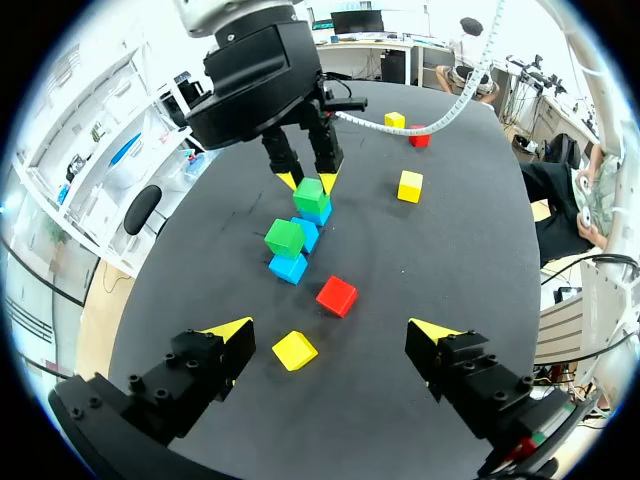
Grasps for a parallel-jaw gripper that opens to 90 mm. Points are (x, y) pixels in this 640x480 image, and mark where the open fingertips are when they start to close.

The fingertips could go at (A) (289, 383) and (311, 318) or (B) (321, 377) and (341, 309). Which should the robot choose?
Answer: A

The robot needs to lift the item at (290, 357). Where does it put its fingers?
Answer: [[280, 365], [317, 336]]

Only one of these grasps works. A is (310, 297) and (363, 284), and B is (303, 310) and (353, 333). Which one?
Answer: A

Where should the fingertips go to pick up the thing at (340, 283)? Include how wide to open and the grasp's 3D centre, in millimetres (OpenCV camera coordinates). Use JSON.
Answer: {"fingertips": [[319, 288], [359, 311]], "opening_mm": 53, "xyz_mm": [10, 60, 224]}

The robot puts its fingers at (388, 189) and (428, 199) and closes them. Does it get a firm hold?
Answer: Yes

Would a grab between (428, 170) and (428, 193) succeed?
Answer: No

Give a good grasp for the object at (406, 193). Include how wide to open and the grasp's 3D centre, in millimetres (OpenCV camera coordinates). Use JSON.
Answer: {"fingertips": [[392, 187], [426, 195]], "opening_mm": 51, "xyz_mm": [114, -76, 279]}

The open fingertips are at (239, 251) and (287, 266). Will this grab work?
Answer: No

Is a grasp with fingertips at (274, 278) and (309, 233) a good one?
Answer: Yes

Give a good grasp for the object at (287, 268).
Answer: [[264, 247], [315, 257]]

